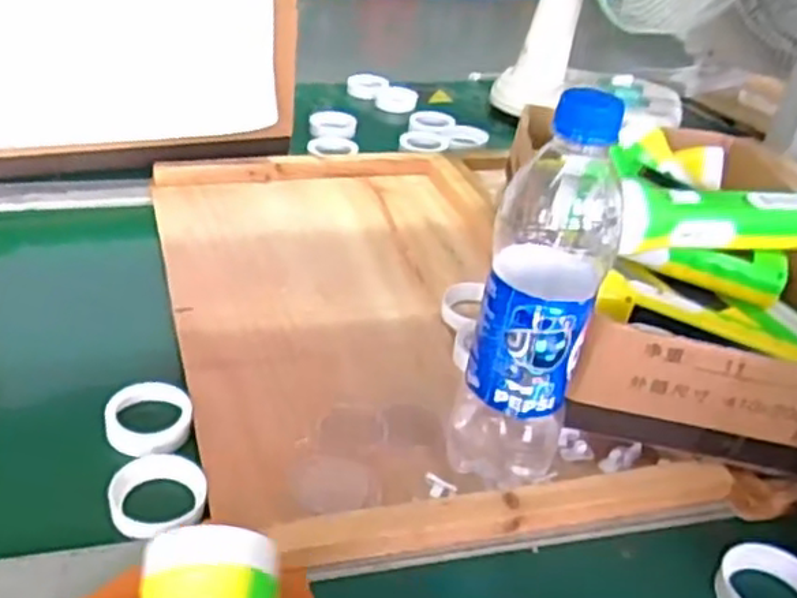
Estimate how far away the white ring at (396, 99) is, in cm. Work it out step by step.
Opposite edges: (374, 97), (417, 102)
Real size ≈ 5.6 cm
Size in the image = √((417 − 374)² + (102 − 97)²) = 43 px
Focal length ≈ 820 px
Distance = focal length × real size ÷ size in the image = 820 × 5.6 ÷ 43 = 106.8 cm
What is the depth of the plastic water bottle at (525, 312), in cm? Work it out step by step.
Opposite edges: (600, 91), (482, 483)
Real size ≈ 22.1 cm
Size in the image = √((600 − 482)² + (483 − 91)²) = 409 px
Distance = focal length × real size ÷ size in the image = 820 × 22.1 ÷ 409 = 44.3 cm
